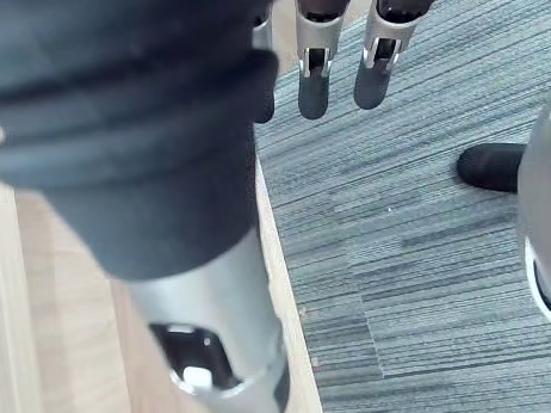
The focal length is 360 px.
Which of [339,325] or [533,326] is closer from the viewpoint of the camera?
[533,326]

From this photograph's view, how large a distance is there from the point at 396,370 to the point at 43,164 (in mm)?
625

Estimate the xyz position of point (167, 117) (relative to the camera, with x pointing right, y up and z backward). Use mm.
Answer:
(-13, 11, -44)

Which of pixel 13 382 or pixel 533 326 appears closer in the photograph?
pixel 13 382

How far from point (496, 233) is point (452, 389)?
239 mm

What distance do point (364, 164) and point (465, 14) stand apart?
0.907 ft

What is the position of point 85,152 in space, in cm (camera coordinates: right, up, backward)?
(-2.3, 0.7, -4.3)

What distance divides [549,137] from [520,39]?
0.49m

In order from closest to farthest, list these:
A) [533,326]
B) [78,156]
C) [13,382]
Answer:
[78,156]
[13,382]
[533,326]

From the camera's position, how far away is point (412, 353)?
22.07 inches

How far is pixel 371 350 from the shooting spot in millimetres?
586

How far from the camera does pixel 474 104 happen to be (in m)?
0.54

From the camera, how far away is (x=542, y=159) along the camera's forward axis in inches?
6.01

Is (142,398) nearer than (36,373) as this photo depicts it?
No

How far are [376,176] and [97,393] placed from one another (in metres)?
0.60

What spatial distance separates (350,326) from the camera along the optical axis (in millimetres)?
602

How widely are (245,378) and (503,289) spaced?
0.57 metres

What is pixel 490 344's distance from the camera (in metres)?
0.52

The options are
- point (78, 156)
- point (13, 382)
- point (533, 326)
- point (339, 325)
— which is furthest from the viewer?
point (339, 325)

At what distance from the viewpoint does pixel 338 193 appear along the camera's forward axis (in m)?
0.62

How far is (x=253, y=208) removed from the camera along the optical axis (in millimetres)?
70

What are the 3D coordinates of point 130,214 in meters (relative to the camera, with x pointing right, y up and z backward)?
(-0.020, -0.001, -0.050)

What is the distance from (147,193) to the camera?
51 mm
